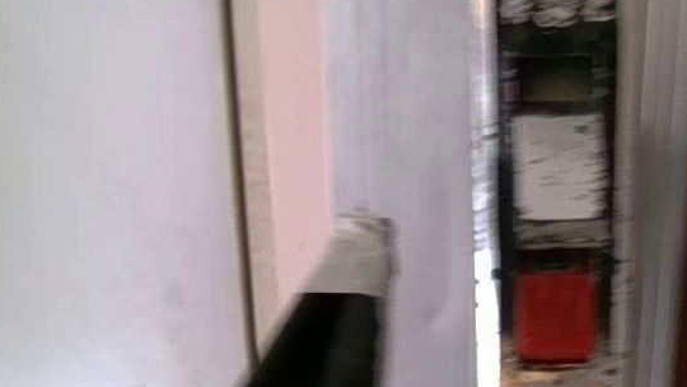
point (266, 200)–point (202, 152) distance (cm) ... 4
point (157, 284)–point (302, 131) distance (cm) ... 14
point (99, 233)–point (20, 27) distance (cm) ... 11
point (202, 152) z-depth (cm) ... 43
